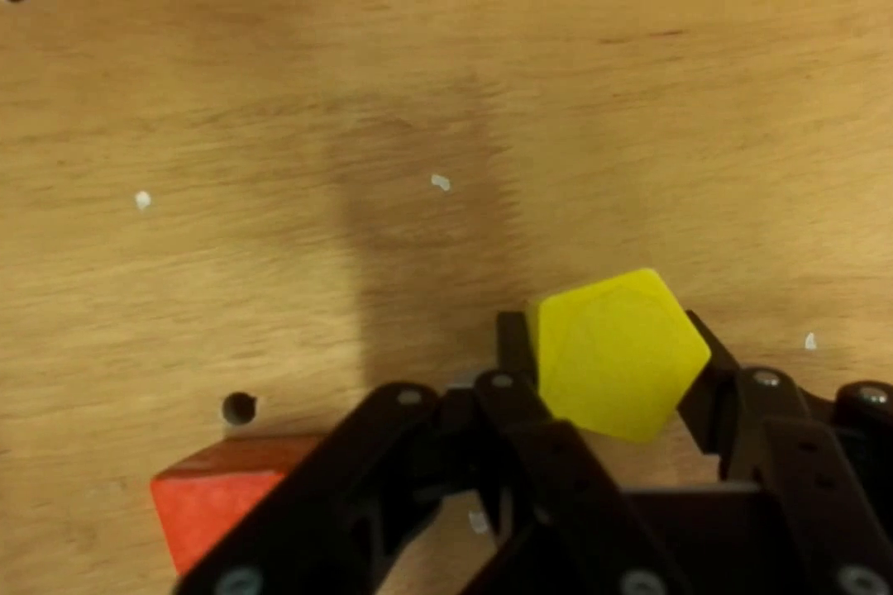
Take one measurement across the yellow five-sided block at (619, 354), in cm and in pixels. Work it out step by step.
Real size: about 3.9 cm
Endpoints: (597, 281), (645, 441)
Size in pixels = sqrt((645 - 597)^2 + (441 - 281)^2) = 167 px
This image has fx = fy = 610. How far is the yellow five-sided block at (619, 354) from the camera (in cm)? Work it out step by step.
Distance = focal length * real size / size in pixels = 610 * 3.9 / 167 = 14.2 cm
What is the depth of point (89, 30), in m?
0.168
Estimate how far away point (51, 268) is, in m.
0.168
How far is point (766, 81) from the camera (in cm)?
17.9
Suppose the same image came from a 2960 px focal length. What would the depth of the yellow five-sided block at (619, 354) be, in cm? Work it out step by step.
Distance = focal length * real size / size in pixels = 2960 * 3.9 / 167 = 69.1 cm
